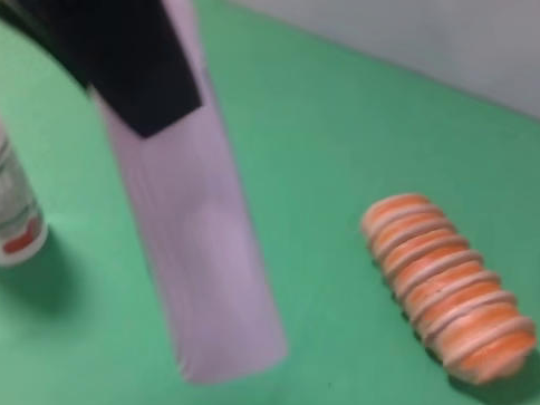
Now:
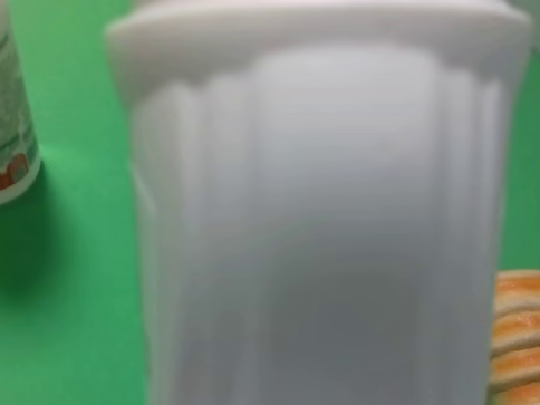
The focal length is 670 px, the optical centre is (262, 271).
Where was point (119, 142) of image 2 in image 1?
[98, 198]
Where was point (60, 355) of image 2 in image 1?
[95, 340]
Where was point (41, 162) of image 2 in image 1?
[48, 225]
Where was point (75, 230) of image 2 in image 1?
[83, 261]
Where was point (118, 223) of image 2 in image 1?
[112, 249]
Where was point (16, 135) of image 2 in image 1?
[27, 205]
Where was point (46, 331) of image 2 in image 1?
[81, 329]
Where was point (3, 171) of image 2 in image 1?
[25, 231]
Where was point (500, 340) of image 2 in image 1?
[386, 243]
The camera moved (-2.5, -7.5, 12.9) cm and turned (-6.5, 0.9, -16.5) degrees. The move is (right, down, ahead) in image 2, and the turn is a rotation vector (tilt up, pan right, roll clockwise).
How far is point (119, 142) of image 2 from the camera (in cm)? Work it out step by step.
Same point in image 1: (98, 198)
Lens distortion: small
Without the rotation = (98, 198) rotated by (6.5, -0.9, 16.5) degrees = (122, 74)
Shift in y = 74 - 142 = -68 px
Pixels from centre = 74 - 271 = -197 px
Depth = (focal length · move down - pixels from centre · move ahead) / shift = (670 · (-7.5) - (-197) · 12.9) / (-68) = (-5025 - (-2541.3)) / (-68) = -2483.7 / (-68) = 36.5 cm
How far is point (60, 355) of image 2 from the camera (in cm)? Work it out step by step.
Same point in image 1: (95, 340)
Lens distortion: small
Without the rotation = (95, 340) rotated by (6.5, -0.9, 16.5) degrees = (82, 213)
Shift in y = 213 - 355 = -142 px
Pixels from centre = 213 - 271 = -58 px
Depth = (focal length · move down - pixels from centre · move ahead) / shift = (670 · (-7.5) - (-58) · 12.9) / (-142) = (-5025 - (-748.2)) / (-142) = -4276.8 / (-142) = 30.1 cm
